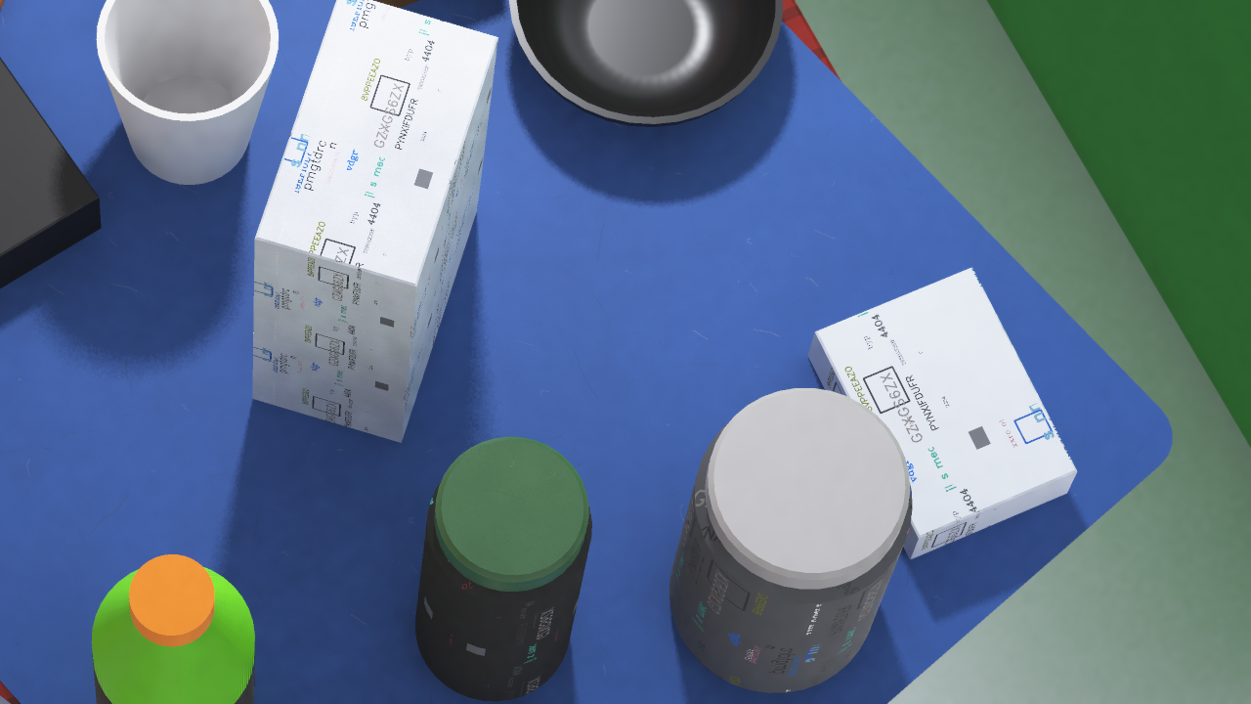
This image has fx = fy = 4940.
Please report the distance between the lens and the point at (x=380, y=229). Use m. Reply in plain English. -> The estimated depth of the point at (x=380, y=229) from the camera is 1.79 m.
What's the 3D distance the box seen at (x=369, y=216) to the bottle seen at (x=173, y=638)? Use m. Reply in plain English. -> The box seen at (x=369, y=216) and the bottle seen at (x=173, y=638) are 0.17 m apart.
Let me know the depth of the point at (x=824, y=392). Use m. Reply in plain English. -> The distance from the camera to the point at (x=824, y=392) is 1.81 m.
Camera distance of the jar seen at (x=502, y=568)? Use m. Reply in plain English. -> The distance between the camera and the jar seen at (x=502, y=568) comes out to 1.77 m.
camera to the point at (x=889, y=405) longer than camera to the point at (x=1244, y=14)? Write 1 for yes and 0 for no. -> 0
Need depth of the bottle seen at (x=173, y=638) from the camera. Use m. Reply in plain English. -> The image puts the bottle seen at (x=173, y=638) at a depth of 1.73 m.
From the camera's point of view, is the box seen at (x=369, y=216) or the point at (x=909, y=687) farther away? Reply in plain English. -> Between the point at (x=909, y=687) and the box seen at (x=369, y=216), the object deeper in the scene is the point at (x=909, y=687).
